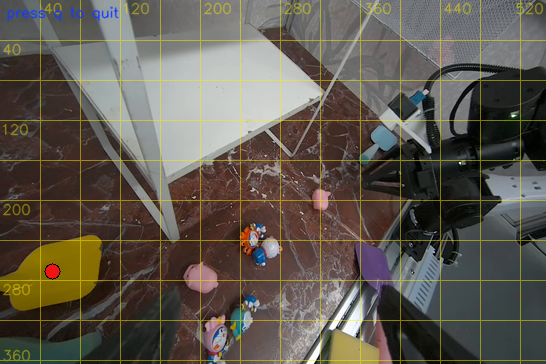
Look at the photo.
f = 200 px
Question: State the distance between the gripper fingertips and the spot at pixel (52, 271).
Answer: 0.32 metres

